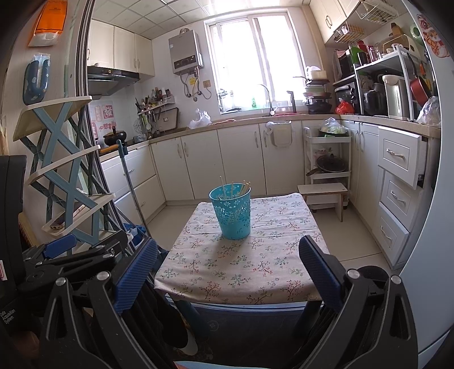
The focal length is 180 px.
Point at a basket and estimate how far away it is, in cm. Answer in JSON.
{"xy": [232, 213], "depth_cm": 52.4}
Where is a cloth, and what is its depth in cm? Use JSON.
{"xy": [260, 268], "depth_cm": 43.0}
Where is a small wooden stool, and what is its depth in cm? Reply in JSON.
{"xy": [323, 188], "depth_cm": 113.9}
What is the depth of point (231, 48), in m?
1.591
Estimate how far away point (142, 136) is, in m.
1.721
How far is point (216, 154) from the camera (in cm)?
157.3
